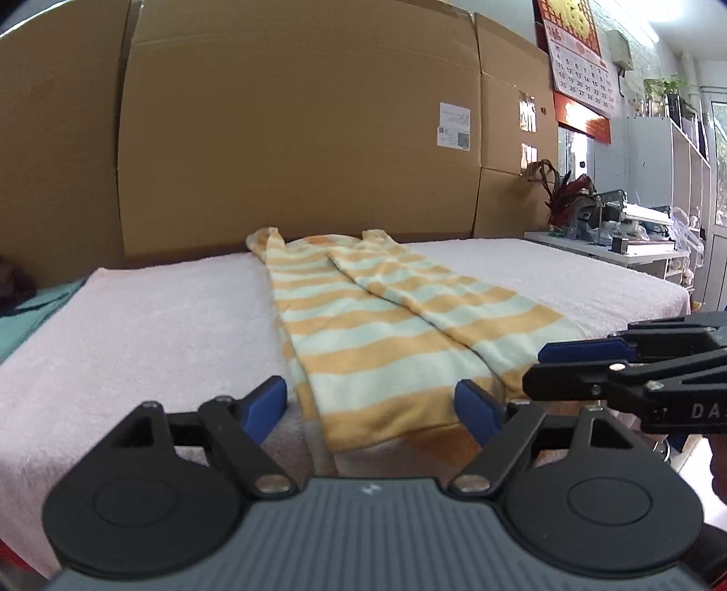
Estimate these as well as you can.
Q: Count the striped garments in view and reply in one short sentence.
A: There is one striped garment.
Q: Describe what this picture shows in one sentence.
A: A black gripper with blue parts faces a yellow-and-white striped garment on a pale cloth-covered table, with a tall cardboard wall behind it.
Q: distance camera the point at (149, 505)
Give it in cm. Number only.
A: 4.2
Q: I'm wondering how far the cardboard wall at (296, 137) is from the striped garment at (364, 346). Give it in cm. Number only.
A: 42.5
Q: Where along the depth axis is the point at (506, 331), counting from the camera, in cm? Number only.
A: 20.3
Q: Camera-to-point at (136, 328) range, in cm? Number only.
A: 23.3
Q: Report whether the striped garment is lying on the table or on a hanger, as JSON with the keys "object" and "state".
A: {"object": "striped garment", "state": "lying on the table"}
